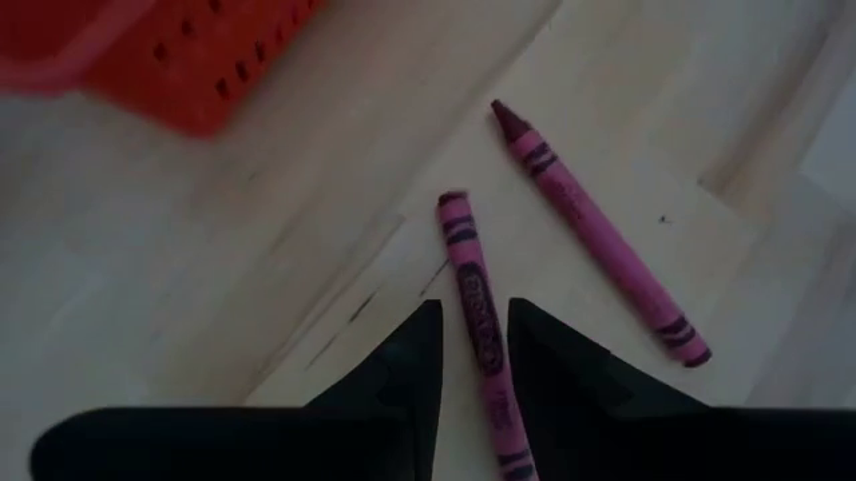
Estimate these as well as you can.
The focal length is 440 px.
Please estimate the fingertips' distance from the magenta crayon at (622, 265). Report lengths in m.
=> Approximately 0.046 m.
